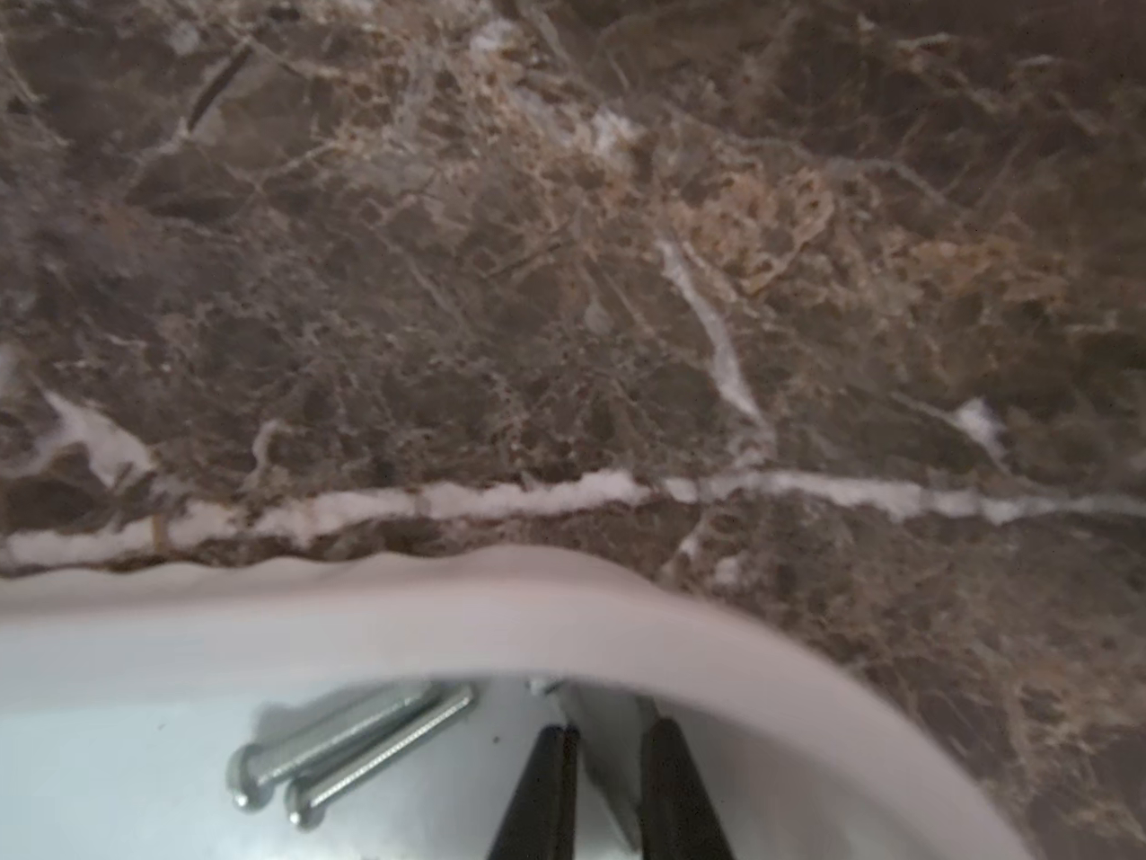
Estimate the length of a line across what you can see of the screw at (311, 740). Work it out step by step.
Actual size: about 3.5 cm
Opposite edges: (229, 791), (406, 682)
Apparent size = sqrt((406 - 229)^2 + (791 - 682)^2) = 208 px
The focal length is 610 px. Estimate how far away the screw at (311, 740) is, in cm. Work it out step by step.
Distance from the camera = focal length * actual size / apparent size = 610 * 3.5 / 208 = 10.3 cm
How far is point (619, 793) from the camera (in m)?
0.11
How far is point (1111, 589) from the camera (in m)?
0.11
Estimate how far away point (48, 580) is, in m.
0.10
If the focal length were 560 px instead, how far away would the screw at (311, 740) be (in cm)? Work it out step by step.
Distance from the camera = focal length * actual size / apparent size = 560 * 3.5 / 208 = 9.4 cm
